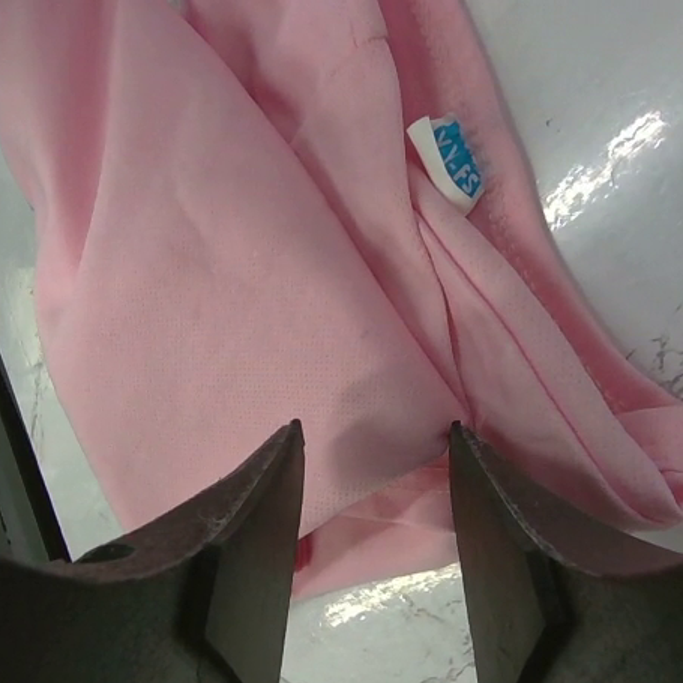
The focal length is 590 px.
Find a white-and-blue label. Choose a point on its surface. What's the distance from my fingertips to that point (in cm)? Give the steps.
Where the fingertips would meet: at (375, 443), depth ~ 14.9 cm
White-and-blue label: at (446, 159), depth ~ 14.2 cm
Forward = object depth - fingertip depth = 14.2 - 14.9 = -0.7 cm
Right of the fingertips ~ 1.7 cm
Down from the fingertips ~ -6.9 cm
Straight-line distance = sqrt(forward**2 + right**2 + down**2) = sqrt((-0.7)**2 + 1.7**2 + (-6.9)**2) = 7.1 cm
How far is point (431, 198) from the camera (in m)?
0.145
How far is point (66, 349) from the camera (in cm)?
20.0
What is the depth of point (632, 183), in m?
0.126
